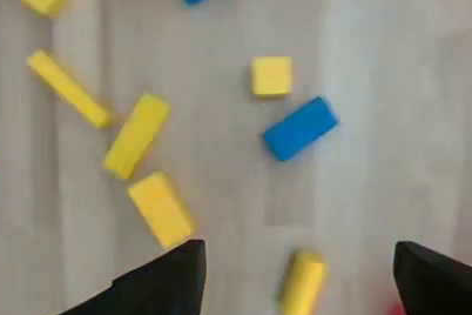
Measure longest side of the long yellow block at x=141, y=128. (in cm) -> 7.6
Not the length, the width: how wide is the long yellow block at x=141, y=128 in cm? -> 2.7
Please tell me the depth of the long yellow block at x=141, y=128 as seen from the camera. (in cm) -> 32.9
